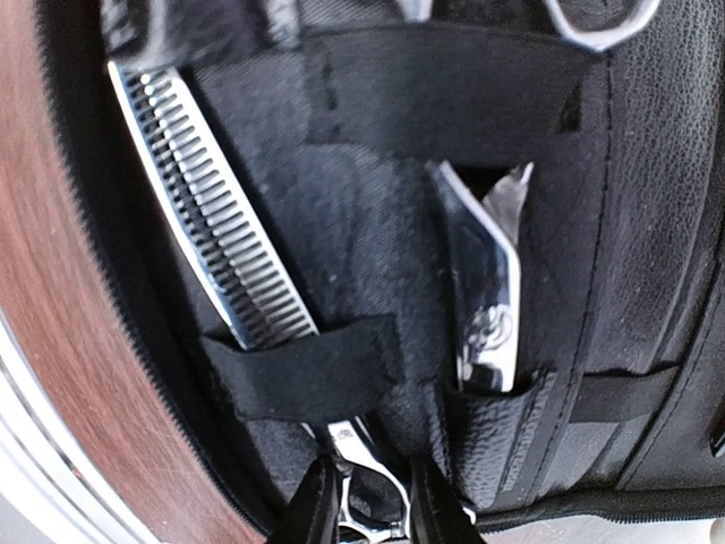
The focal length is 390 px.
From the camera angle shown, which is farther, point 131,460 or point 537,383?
point 131,460

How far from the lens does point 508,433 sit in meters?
0.08

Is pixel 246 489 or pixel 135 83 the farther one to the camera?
pixel 246 489

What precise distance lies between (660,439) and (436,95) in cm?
11.7

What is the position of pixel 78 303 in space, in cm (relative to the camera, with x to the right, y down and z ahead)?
(-7.0, 0.8, 7.5)

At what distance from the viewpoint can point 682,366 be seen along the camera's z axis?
0.240ft

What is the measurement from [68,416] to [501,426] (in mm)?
133

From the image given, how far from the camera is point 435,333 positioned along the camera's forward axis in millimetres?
69

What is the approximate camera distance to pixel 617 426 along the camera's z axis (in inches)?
3.36

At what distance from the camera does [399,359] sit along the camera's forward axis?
7.1 centimetres

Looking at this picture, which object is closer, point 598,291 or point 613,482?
point 598,291

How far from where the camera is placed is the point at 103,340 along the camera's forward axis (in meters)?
0.08

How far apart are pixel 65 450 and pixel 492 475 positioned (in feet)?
0.51

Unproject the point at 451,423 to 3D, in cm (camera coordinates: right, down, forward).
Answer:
(1.8, 3.4, 7.9)

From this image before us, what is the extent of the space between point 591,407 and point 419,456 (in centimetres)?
4.5

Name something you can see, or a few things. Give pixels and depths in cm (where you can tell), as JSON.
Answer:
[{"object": "ring handle", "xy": [600, 25]}, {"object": "scissors", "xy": [365, 499], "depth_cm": 9.1}]

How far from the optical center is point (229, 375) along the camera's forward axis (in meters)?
0.07

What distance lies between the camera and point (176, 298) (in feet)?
0.22
